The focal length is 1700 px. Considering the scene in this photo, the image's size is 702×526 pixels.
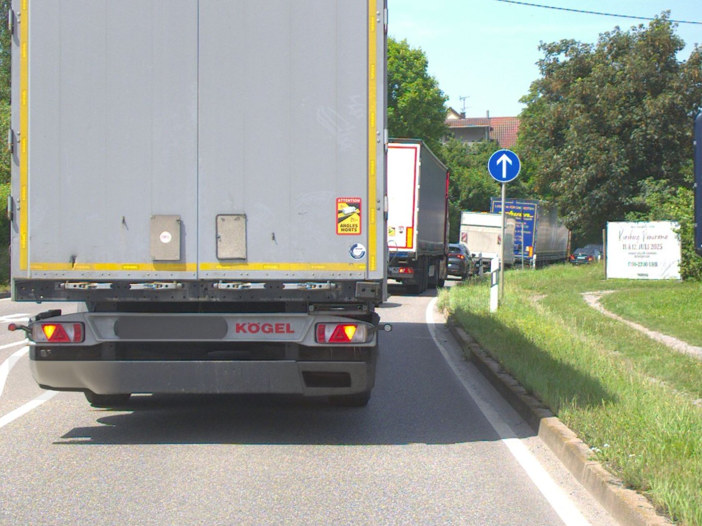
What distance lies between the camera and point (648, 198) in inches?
2200

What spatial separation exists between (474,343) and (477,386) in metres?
6.37

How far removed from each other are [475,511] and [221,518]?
1.35 meters

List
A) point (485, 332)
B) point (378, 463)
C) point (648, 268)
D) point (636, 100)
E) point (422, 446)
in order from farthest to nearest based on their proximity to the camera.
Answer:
point (636, 100) → point (648, 268) → point (485, 332) → point (422, 446) → point (378, 463)

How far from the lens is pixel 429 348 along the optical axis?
2183 centimetres

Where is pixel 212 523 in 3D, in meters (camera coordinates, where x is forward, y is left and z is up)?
(8.70, 0.71, -1.32)

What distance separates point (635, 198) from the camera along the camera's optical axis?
56074 mm

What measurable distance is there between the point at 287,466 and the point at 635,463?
2.38m

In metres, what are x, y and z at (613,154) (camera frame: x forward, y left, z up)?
(55.64, -8.59, 3.50)

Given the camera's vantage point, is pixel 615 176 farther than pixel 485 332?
Yes

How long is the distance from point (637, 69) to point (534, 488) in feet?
161

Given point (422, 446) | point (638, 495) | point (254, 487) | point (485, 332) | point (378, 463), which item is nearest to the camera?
point (638, 495)

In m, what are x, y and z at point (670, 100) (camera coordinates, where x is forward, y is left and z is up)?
(54.95, -10.30, 5.21)

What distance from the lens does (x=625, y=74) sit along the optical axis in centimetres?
5713

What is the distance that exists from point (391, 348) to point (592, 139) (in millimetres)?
36647

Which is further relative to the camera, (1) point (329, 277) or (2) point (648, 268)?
(2) point (648, 268)

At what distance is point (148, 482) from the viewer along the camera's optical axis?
10.0 metres

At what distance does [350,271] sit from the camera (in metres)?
11.3

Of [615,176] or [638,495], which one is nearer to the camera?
[638,495]

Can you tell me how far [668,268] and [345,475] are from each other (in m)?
42.5

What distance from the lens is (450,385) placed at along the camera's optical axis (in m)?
16.5

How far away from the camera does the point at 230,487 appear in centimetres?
989

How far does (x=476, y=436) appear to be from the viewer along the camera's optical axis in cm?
1236
